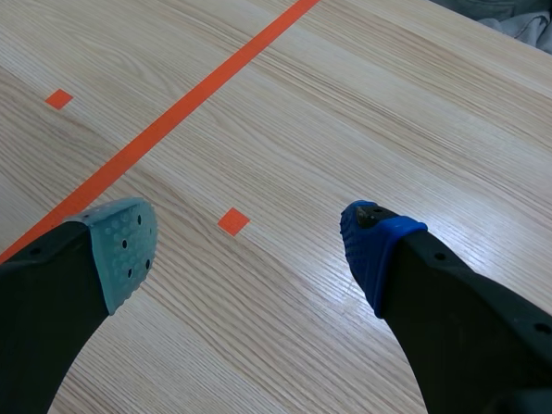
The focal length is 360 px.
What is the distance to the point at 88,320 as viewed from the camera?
0.101 metres

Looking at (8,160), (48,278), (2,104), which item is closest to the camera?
(48,278)

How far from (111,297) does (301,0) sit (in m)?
0.447

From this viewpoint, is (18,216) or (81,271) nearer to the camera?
(81,271)

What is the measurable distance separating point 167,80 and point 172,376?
0.919 feet

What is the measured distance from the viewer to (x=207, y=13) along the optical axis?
425 mm

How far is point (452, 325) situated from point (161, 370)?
223 millimetres

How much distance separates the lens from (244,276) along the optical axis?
0.283 meters

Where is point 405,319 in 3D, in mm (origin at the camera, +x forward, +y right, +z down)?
(102, 37, 32)

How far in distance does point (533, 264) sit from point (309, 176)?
203 millimetres

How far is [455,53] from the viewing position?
41.5 cm

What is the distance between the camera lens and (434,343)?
3.48 inches

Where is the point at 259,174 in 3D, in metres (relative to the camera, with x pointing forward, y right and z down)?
(0.326, -0.014, -0.029)

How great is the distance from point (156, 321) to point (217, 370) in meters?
0.057

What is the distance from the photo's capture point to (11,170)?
0.316 metres

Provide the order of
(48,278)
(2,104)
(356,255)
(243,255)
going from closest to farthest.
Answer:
(48,278) → (356,255) → (243,255) → (2,104)

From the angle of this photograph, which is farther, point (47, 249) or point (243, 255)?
point (243, 255)

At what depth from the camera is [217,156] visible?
333mm

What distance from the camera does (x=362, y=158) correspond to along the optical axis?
339 millimetres

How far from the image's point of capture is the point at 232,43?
404 millimetres

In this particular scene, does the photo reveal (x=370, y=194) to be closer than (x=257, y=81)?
Yes

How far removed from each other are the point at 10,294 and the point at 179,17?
0.426 m

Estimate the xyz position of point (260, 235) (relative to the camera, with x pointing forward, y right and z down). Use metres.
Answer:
(0.299, -0.012, 0.024)
